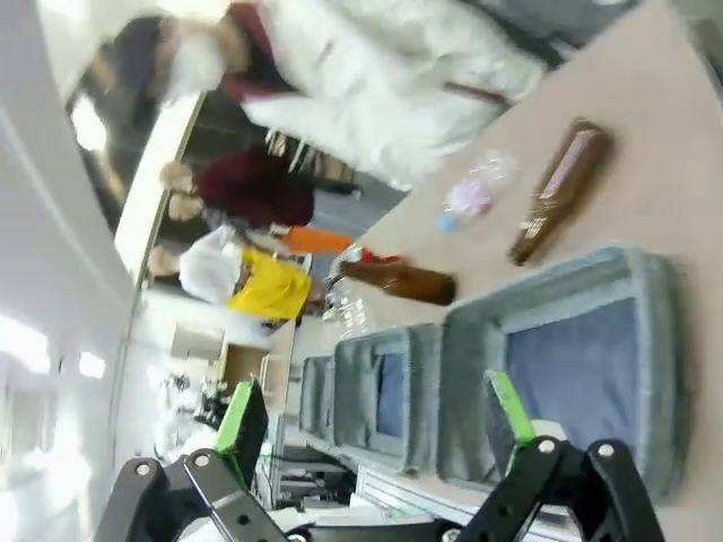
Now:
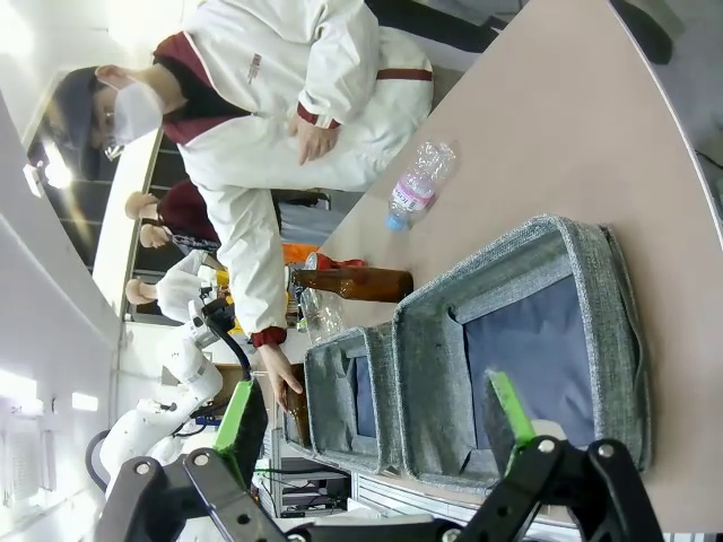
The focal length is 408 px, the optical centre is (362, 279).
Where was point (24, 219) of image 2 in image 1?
[54, 178]
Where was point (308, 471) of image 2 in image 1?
[309, 461]
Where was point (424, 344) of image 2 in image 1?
[464, 351]
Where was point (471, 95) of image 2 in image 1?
[537, 110]
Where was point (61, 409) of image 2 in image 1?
[67, 372]
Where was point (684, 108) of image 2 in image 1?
out of view
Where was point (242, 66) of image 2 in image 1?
[311, 49]
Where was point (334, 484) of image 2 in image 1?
[332, 477]
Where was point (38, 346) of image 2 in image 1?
[53, 305]
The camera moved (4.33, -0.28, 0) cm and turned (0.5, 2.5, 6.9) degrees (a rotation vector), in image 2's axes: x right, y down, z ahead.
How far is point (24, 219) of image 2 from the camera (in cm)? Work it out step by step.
Same point in image 1: (54, 178)
Lens distortion: too large to triangulate
Depth ≈ 224.6 cm
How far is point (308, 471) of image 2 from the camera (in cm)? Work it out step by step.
Same point in image 1: (309, 461)
Lens distortion: too large to triangulate
Depth ≈ 251.4 cm
